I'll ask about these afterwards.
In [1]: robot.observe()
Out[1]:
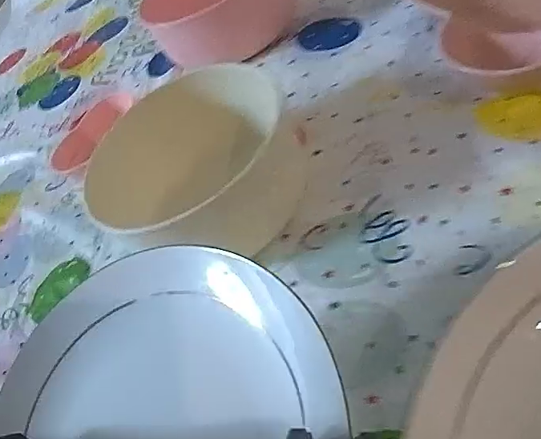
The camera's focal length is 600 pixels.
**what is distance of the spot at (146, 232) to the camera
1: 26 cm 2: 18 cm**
1: 26 cm

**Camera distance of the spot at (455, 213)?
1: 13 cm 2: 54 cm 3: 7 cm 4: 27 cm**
4: 27 cm

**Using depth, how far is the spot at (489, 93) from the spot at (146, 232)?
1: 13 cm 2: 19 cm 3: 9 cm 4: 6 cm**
2: 19 cm

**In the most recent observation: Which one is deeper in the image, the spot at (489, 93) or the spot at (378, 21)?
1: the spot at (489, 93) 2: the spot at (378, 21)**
2: the spot at (378, 21)

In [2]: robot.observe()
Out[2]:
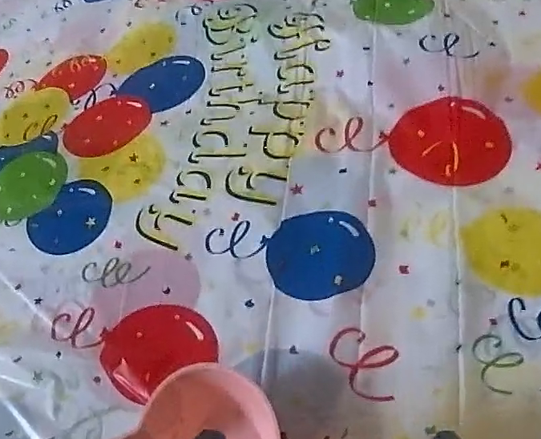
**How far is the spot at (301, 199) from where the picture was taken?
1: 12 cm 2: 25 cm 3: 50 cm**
2: 25 cm

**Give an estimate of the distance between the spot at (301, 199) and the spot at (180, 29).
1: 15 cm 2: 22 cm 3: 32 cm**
1: 15 cm

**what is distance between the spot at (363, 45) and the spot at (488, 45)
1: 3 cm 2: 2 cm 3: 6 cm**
3: 6 cm

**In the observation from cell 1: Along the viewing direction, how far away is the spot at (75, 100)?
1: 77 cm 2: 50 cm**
2: 50 cm

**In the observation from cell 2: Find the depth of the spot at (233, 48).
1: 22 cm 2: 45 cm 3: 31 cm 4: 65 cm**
3: 31 cm

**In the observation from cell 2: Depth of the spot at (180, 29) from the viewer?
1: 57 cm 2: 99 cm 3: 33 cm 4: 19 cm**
3: 33 cm

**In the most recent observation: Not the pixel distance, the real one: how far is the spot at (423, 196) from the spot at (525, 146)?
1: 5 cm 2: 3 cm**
1: 5 cm

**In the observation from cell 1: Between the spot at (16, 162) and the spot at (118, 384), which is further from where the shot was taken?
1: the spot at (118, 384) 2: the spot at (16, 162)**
2: the spot at (16, 162)

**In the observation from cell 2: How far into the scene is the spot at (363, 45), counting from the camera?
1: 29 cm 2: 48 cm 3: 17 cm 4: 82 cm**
1: 29 cm

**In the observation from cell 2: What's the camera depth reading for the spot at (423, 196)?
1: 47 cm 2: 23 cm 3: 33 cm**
2: 23 cm

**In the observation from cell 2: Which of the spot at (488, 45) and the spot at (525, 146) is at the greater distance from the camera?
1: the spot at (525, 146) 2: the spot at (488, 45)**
2: the spot at (488, 45)

